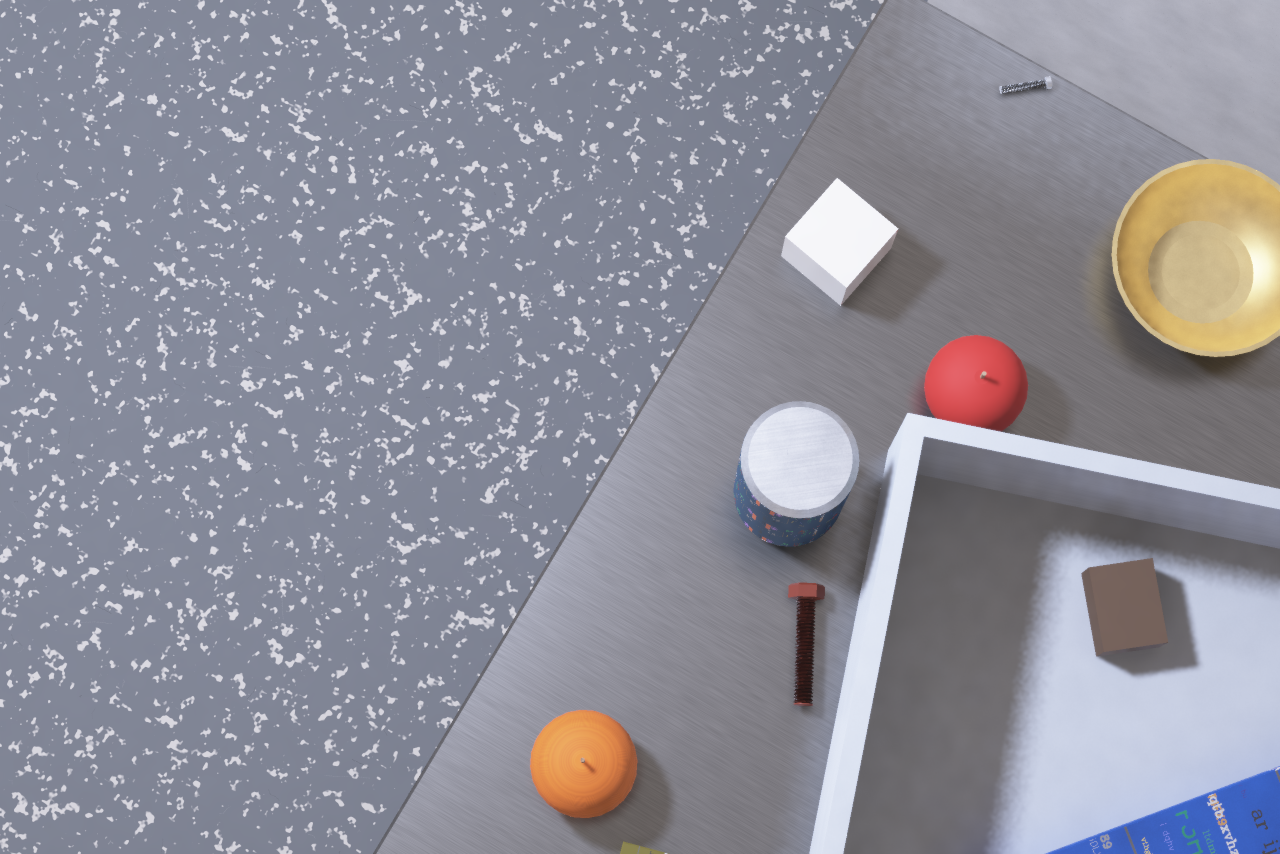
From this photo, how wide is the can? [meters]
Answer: 0.06m
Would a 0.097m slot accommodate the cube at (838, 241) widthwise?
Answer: yes
